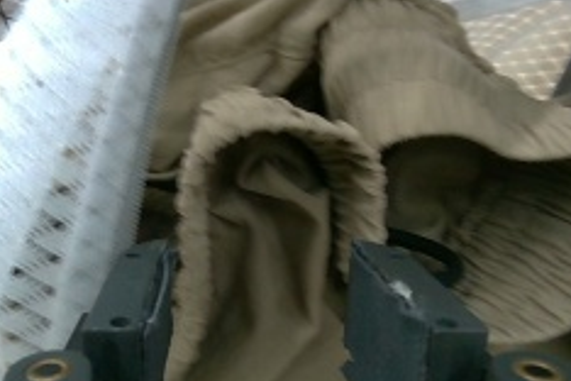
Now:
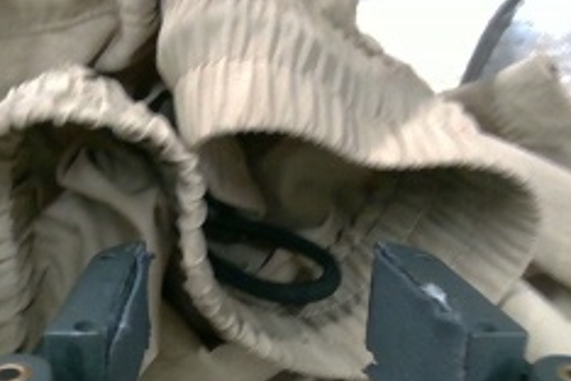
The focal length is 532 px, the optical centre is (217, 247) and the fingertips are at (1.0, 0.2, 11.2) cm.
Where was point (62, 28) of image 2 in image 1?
[228, 65]
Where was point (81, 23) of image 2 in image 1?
[243, 61]
